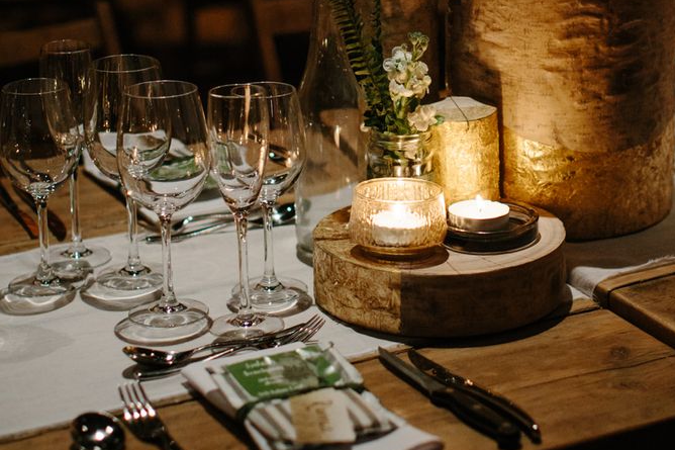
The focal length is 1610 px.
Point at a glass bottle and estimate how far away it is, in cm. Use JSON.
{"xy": [326, 126], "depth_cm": 160.2}
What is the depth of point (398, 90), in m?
1.462
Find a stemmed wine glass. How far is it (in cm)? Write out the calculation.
Location: (164, 190)
Edge pixels: (162, 81), (166, 340)
Apparent size = √((166 − 162)² + (340 − 81)²) = 259 px
Physical size ≈ 22.1 cm
Depth = focal length × physical size / apparent size = 1610 × 22.1 / 259 = 137.4 cm
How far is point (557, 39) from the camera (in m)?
1.548
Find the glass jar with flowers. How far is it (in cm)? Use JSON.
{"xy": [366, 52], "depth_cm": 147.1}
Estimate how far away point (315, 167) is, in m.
1.612
